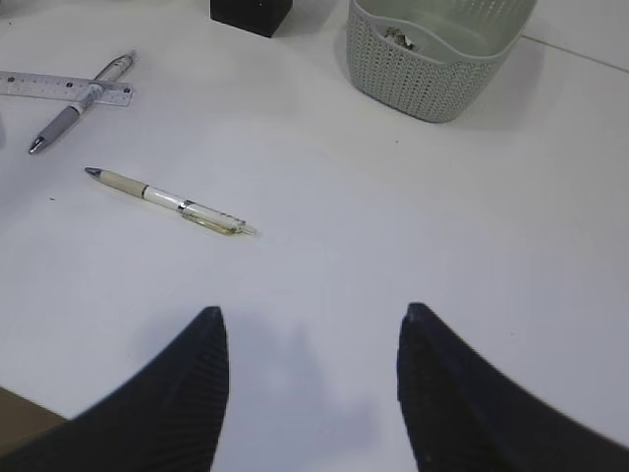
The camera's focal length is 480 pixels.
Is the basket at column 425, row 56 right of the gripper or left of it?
Easy: right.
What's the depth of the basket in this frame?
The basket sits about 0.420 m away.
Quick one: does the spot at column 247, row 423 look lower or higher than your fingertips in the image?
The spot at column 247, row 423 is lower in the image.
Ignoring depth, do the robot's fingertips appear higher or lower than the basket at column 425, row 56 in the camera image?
The robot's fingertips are lower in the camera image.
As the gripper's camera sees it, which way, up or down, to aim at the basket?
It has to go up to point at the basket.
